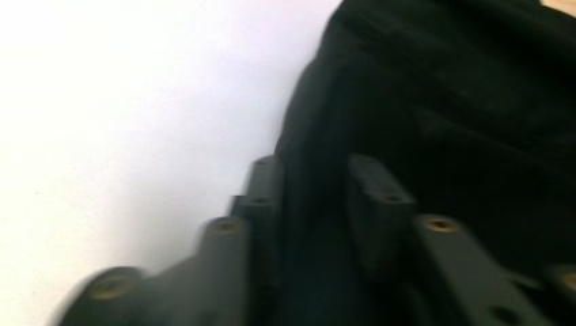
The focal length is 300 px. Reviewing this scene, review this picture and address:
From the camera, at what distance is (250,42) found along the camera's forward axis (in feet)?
0.51

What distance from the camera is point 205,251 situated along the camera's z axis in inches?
2.39

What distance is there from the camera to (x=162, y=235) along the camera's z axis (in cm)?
10.4

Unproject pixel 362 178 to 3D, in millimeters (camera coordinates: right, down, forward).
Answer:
(22, 5, 89)

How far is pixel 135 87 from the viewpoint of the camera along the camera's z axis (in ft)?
0.45

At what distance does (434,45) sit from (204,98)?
156mm

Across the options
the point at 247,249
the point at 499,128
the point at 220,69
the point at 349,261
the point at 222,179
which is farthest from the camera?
the point at 499,128

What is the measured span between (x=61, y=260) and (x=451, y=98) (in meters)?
0.21

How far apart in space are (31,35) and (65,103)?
5.6cm

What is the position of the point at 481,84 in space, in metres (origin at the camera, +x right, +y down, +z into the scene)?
(0.124, -0.050, 0.187)

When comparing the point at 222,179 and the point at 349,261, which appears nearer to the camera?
the point at 349,261

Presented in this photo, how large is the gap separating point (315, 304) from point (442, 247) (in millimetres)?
42

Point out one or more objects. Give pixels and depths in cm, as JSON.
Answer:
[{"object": "dark cloth", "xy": [461, 102], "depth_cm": 18.0}]

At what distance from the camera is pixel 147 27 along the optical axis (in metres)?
0.16

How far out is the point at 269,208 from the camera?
73 millimetres

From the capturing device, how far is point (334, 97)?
6.19 inches

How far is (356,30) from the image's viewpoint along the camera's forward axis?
18.8cm

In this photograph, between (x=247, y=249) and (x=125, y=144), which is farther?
(x=125, y=144)
